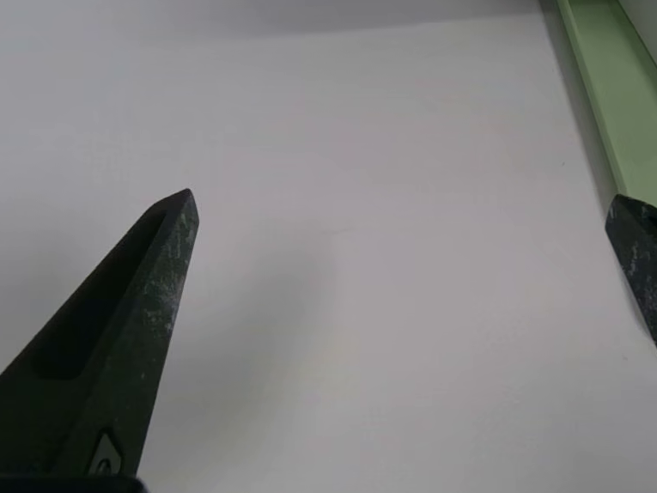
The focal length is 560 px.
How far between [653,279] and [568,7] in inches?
10.59

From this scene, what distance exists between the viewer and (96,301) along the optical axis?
3.56 inches

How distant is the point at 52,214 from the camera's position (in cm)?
29.5

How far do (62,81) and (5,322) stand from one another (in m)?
0.140

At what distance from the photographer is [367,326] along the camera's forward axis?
0.270 metres

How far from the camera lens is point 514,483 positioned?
0.244 meters

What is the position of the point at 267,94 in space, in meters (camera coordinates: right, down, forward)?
(-0.034, -0.087, 0.316)

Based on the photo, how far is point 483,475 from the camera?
0.806 ft

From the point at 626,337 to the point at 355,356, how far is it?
133mm

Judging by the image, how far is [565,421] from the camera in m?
0.252

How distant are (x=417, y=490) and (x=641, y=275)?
0.562ft

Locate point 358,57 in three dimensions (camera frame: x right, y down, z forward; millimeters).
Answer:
(18, -111, 322)

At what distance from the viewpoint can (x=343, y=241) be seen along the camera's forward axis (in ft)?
0.933

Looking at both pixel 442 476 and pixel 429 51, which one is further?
pixel 429 51

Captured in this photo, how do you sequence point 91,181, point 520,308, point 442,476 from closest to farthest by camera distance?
1. point 442,476
2. point 520,308
3. point 91,181

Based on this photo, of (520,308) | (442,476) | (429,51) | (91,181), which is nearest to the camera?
(442,476)

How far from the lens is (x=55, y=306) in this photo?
279 millimetres

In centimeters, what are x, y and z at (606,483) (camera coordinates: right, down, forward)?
(12.4, 10.6, 24.2)

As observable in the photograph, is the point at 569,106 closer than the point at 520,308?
No

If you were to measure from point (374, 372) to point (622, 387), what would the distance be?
118 mm

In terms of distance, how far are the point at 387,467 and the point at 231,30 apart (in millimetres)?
257

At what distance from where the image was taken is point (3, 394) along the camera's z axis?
74 millimetres
